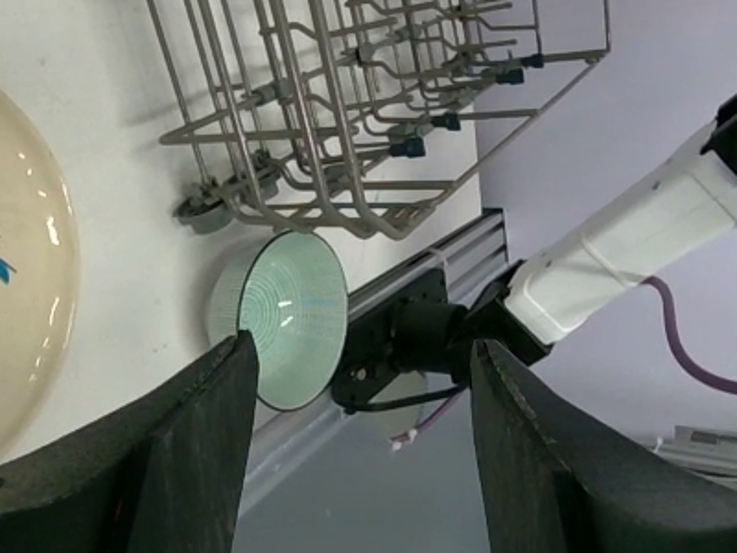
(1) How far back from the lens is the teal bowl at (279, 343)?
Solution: ~48.0 cm
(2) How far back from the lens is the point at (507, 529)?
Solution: ~10.5 cm
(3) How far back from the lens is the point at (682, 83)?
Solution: ~73.6 cm
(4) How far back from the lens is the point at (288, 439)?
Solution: ~53.6 cm
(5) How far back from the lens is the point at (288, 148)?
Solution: ~52.1 cm
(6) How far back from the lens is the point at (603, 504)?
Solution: ~6.6 cm
